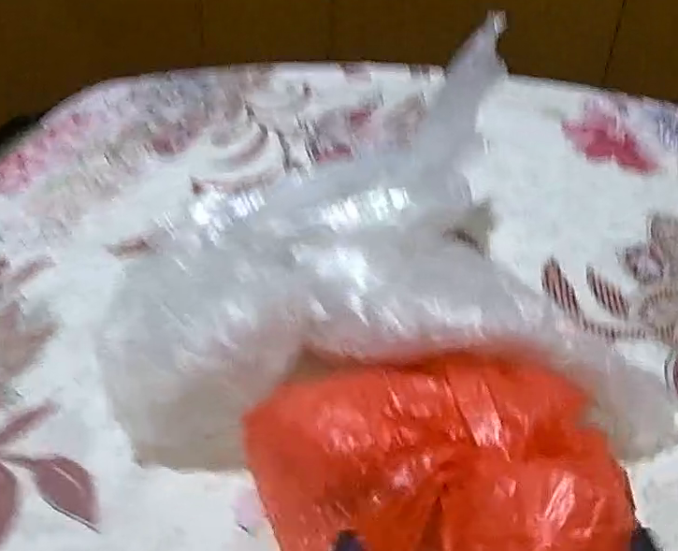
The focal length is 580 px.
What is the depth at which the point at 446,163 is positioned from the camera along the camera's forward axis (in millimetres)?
208

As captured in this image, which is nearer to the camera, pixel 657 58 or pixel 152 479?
pixel 152 479

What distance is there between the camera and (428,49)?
4.787ft

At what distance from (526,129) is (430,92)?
67 mm

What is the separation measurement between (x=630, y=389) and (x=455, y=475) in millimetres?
58

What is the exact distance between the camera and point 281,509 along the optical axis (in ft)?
0.413

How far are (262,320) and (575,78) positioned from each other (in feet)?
5.051

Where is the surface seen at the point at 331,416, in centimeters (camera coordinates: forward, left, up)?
(12.9, 0.2, -3.2)

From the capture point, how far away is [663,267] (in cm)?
20.9

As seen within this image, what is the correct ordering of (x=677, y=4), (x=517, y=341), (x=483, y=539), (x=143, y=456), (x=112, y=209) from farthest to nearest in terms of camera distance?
1. (x=677, y=4)
2. (x=112, y=209)
3. (x=143, y=456)
4. (x=517, y=341)
5. (x=483, y=539)

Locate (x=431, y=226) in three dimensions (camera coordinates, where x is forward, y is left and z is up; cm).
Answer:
(20.1, -3.2, 1.7)

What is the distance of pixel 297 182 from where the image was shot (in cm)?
20.8

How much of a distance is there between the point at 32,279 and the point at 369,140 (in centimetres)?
17.6

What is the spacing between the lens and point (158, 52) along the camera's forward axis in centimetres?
155.3

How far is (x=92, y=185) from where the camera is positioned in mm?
285

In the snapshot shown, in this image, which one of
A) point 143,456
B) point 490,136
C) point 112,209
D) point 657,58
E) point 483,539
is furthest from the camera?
point 657,58

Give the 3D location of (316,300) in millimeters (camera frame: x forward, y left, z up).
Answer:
(150, 6, -6)

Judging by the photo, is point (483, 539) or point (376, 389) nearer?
point (483, 539)

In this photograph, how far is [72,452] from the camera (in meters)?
0.156

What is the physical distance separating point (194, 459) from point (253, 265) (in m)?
0.055

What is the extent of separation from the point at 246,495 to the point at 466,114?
14.7cm

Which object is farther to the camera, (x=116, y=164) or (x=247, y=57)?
(x=247, y=57)

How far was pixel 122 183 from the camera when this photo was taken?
28.0 cm
